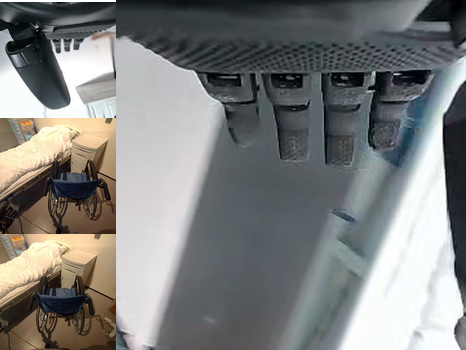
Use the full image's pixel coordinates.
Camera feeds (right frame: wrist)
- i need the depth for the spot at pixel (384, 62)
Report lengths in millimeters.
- about 78 millimeters
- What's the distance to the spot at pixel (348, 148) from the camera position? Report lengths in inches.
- about 7.5 inches
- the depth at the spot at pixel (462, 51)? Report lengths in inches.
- about 2.6 inches
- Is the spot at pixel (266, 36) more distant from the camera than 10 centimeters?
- no
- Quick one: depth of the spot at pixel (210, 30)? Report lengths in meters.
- about 0.067 meters
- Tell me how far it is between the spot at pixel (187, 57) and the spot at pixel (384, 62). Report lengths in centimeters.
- about 4.0 centimeters
